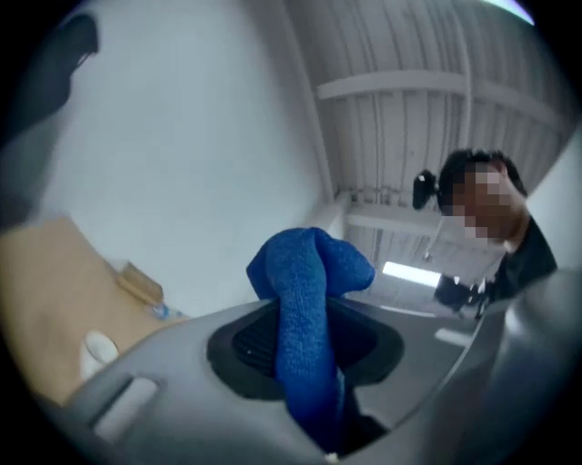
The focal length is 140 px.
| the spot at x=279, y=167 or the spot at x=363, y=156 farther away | spot at x=363, y=156 |
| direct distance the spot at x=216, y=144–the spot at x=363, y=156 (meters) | 1.583 |
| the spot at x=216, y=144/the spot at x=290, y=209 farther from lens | spot at x=290, y=209 |
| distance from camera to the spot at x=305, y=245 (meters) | 0.103 |
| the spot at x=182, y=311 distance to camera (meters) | 0.627 |
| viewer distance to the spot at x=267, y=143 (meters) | 0.897 |
